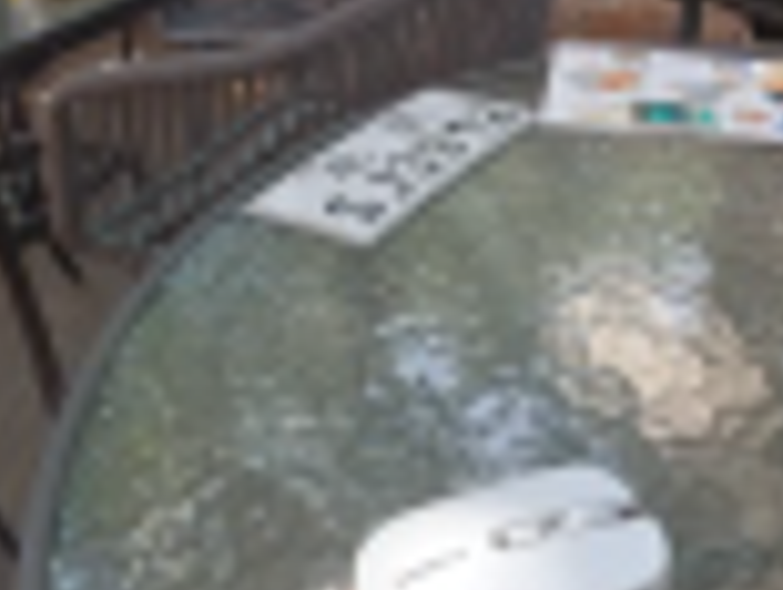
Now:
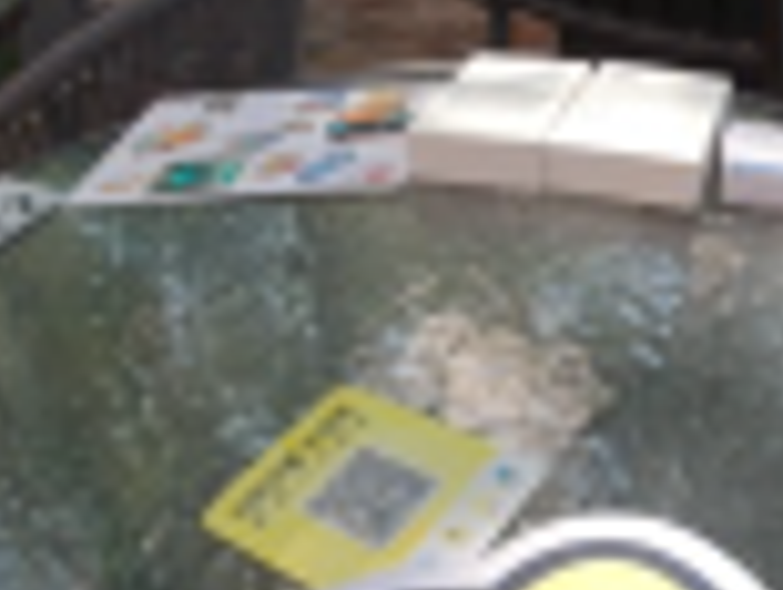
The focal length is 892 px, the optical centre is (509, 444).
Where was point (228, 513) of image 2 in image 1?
out of view
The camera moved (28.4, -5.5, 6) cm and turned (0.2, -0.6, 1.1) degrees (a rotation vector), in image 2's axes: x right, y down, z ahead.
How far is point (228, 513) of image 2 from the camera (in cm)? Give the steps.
In image 1: out of view, so can't triangulate
Depth: about 28.8 cm
